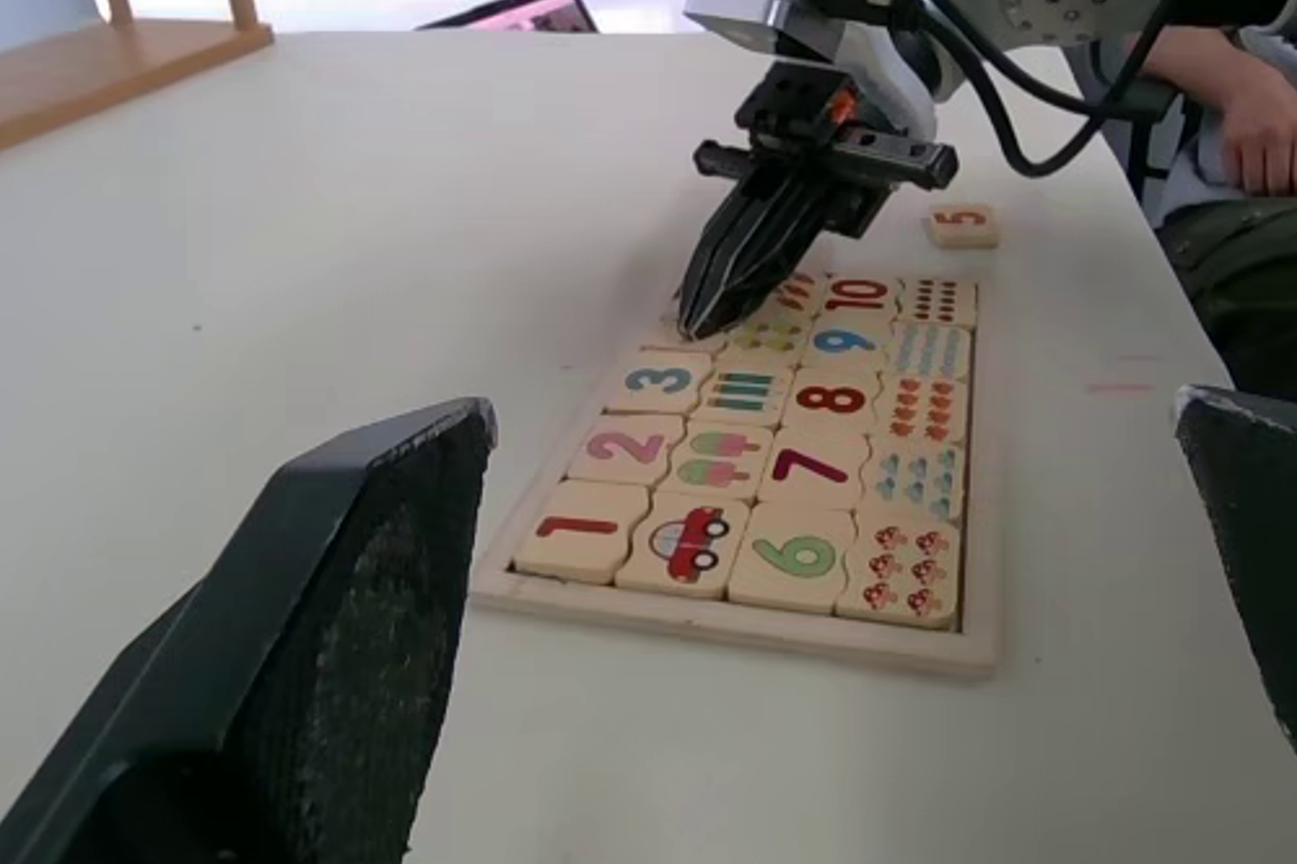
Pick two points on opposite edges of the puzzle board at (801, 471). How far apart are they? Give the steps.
True size ≈ 12.2 cm
Edges: (546, 465), (968, 476)
Size in pixels = √((968 - 546)² + (476 - 465)²) = 422 px
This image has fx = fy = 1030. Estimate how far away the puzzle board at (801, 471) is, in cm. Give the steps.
Depth = focal length × true size / size in pixels = 1030 × 12.2 / 422 = 29.8 cm
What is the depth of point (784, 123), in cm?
36.3
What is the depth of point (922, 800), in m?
0.203
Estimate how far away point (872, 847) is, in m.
0.194
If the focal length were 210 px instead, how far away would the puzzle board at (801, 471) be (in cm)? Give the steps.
Depth = focal length × true size / size in pixels = 210 × 12.2 / 422 = 6.1 cm
